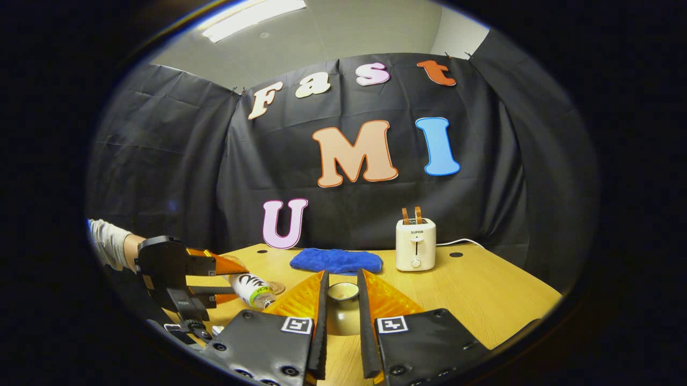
- depth to the surface at (x=461, y=239): 63.5 cm
- camera-nearest of the surface at (x=465, y=186) and the surface at (x=248, y=141): the surface at (x=465, y=186)
- distance between the surface at (x=248, y=141) and the surface at (x=465, y=186): 134.4 cm
- the surface at (x=245, y=257) observed depth: 67.5 cm
- the surface at (x=471, y=274) z distance from camera: 35.3 cm
- estimated depth of the surface at (x=372, y=143): 76.9 cm
- camera-to-surface at (x=312, y=224) distance: 86.3 cm
